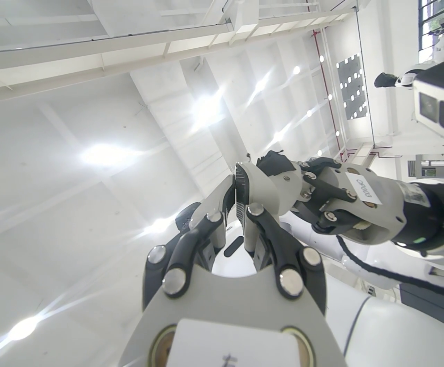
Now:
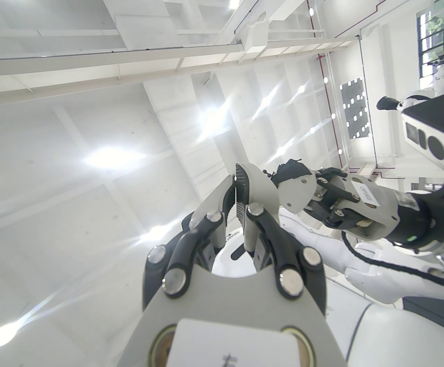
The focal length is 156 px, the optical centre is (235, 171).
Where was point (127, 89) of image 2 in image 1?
[112, 81]
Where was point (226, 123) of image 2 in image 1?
[221, 111]
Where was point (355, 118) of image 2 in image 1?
[352, 98]
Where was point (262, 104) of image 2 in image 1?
[256, 88]
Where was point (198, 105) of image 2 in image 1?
[190, 94]
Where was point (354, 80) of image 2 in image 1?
[351, 57]
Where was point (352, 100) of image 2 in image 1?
[349, 79]
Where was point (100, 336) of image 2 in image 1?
[114, 325]
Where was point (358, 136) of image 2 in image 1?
[355, 116]
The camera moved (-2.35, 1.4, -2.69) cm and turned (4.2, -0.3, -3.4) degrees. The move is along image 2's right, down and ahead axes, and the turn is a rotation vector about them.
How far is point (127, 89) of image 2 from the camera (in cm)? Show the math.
Match in image 1: (112, 81)
Lens distortion: small
With the camera's turn undone = (112, 81) rotated by (-4.2, 0.3, 3.4) degrees = (123, 89)
Parallax in x = 123 - 127 = -4 px, too small to triangulate
Depth by eye ≈ 227.9 cm
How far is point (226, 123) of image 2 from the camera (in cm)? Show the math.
Match in image 1: (221, 111)
Lens distortion: small
With the camera's turn undone = (221, 111) rotated by (-4.2, 0.3, 3.4) degrees = (225, 123)
Parallax in x = 225 - 226 = -1 px, too small to triangulate
Depth by eye ≈ 332.3 cm
